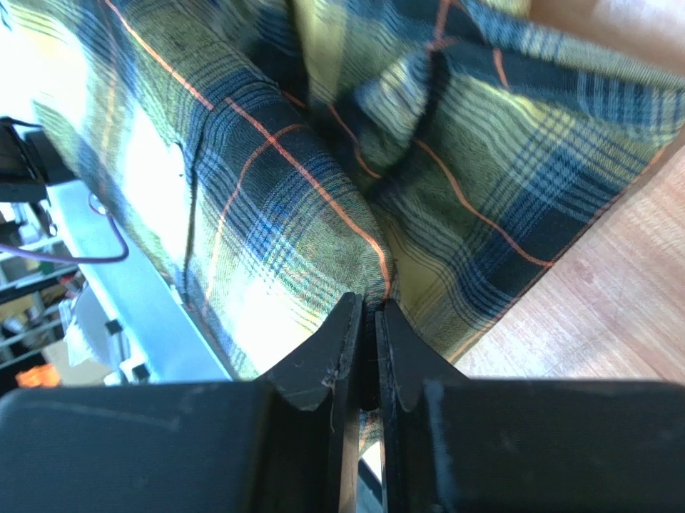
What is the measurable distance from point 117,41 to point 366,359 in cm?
17.6

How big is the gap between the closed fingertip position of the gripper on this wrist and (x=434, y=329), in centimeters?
5.6

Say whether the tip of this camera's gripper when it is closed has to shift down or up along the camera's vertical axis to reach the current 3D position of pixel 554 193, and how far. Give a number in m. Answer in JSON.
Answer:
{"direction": "up", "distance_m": 0.037}

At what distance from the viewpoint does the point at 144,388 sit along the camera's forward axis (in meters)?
0.04

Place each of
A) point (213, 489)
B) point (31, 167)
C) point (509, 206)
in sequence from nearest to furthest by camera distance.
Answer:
point (213, 489), point (509, 206), point (31, 167)

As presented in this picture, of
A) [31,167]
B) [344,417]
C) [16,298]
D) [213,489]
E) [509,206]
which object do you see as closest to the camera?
[213,489]

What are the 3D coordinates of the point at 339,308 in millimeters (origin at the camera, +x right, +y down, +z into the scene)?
(-1, 14, 130)

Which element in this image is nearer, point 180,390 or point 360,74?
point 180,390

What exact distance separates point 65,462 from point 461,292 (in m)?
0.16

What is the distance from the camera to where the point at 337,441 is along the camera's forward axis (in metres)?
0.07

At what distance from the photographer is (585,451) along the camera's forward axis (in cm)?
3.0

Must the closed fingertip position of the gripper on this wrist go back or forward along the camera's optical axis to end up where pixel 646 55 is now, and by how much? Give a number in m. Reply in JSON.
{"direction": "back", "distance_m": 0.025}

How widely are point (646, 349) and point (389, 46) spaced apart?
0.469 ft

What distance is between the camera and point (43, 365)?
4075mm

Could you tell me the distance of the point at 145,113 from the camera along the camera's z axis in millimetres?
201

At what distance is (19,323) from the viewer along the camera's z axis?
13.826 ft

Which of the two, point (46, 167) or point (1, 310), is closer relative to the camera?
point (46, 167)

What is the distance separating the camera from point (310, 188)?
148mm

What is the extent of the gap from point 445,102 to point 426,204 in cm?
4.1

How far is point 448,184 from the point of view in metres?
0.17

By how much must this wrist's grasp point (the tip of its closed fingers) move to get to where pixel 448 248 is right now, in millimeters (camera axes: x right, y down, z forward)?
(33, -20, 31)

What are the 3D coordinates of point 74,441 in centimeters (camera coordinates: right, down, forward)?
(-1.9, 1.3, 3.3)

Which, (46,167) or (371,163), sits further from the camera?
(46,167)

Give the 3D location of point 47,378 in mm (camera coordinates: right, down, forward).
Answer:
(-2322, 966, 3760)

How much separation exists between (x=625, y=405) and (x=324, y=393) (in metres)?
0.05

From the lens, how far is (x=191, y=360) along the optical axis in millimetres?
624

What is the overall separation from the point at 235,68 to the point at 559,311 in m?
0.16
